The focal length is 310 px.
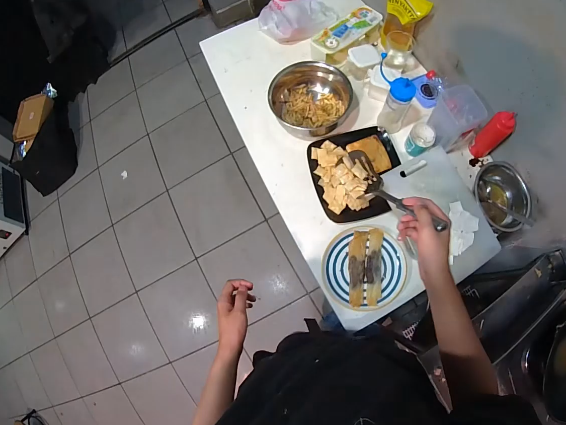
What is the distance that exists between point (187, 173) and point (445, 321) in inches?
57.28

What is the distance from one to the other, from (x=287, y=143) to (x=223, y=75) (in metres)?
0.320

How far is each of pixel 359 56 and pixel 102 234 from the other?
1.575 metres

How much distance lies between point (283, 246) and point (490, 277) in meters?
0.928

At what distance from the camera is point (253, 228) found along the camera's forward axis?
4.876ft

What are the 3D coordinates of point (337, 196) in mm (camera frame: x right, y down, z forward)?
(130, -37, 731)

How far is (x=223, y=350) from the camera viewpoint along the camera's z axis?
477 mm

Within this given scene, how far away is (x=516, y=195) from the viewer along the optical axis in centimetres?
66.2

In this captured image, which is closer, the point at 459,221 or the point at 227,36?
the point at 459,221

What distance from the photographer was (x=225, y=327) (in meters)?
0.492

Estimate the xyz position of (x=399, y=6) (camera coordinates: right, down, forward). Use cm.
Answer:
(30.0, -55.3, 65.8)

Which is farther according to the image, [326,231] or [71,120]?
[71,120]

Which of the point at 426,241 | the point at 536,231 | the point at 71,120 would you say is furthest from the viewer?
the point at 71,120

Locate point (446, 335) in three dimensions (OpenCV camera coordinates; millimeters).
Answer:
(227, 184, 376)

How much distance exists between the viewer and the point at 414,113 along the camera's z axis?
30.78 inches

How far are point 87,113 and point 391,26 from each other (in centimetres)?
195.6

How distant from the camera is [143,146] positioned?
1657 millimetres

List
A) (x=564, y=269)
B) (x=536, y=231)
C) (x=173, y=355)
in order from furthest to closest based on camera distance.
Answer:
(x=173, y=355), (x=536, y=231), (x=564, y=269)

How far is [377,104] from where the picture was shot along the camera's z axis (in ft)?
2.602

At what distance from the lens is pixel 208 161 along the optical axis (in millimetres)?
1601

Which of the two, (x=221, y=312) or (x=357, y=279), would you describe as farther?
(x=357, y=279)

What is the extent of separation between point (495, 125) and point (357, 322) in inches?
22.70

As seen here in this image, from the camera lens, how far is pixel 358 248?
70.0 centimetres
